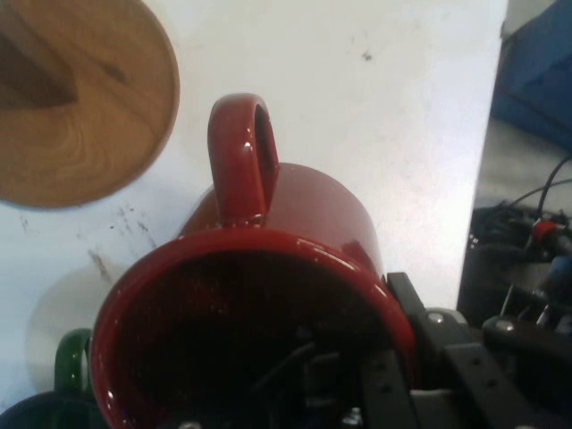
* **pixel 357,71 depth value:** 35.8 cm
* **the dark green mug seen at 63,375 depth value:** 27.0 cm
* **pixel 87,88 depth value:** 33.0 cm
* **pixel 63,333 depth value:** 33.1 cm
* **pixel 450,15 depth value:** 36.7 cm
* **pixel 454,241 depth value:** 35.4 cm
